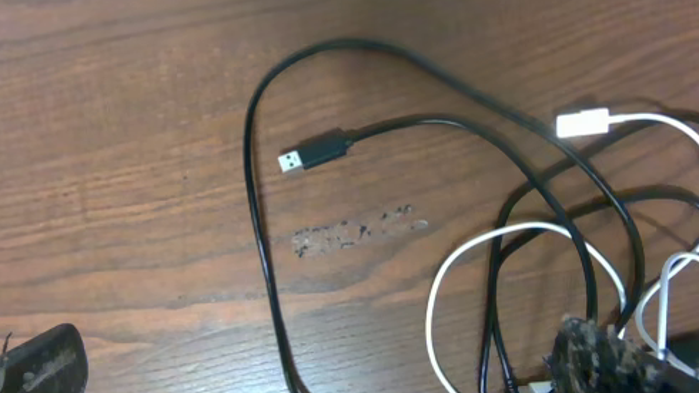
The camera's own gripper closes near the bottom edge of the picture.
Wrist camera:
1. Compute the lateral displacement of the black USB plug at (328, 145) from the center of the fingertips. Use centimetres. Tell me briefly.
1.0 cm to the right.
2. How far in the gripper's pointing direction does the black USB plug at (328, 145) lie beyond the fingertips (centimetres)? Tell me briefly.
20.0 cm from the fingertips.
